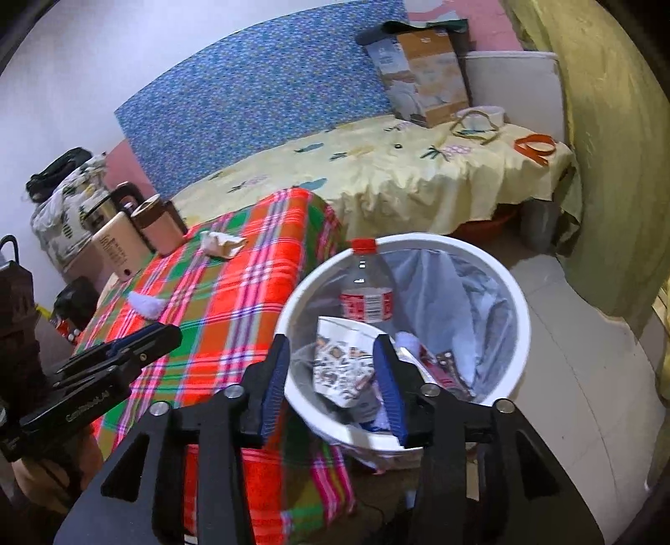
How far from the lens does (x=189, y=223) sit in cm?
90.3

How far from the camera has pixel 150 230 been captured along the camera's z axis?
19.11 inches

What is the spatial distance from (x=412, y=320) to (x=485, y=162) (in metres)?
0.56

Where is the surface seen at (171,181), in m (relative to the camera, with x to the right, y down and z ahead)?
(-1.044, -0.652, 1.414)

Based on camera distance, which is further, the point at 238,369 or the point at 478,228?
the point at 478,228

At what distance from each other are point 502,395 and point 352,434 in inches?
4.30

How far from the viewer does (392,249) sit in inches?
12.09

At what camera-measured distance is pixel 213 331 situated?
11.24 inches

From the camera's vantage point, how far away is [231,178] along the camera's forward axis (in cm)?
120.5

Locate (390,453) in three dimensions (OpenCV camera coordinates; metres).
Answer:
(0.043, 0.118, 0.141)

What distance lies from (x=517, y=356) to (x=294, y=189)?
0.53 meters

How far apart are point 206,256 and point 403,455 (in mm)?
438

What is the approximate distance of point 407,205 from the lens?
0.63 meters

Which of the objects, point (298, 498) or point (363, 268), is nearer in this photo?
point (298, 498)

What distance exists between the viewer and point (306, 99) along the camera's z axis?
4.030 ft

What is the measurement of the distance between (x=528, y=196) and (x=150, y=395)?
992 mm

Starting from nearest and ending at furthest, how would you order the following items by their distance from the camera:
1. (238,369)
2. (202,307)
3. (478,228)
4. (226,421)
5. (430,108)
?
(226,421), (238,369), (202,307), (478,228), (430,108)

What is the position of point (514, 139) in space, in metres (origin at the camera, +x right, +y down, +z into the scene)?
(0.645, -0.478, 0.613)

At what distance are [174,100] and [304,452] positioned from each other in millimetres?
1773

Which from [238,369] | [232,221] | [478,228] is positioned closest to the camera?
[238,369]

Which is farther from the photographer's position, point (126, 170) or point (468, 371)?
point (126, 170)

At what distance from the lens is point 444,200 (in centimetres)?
62.1

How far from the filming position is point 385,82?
1092mm
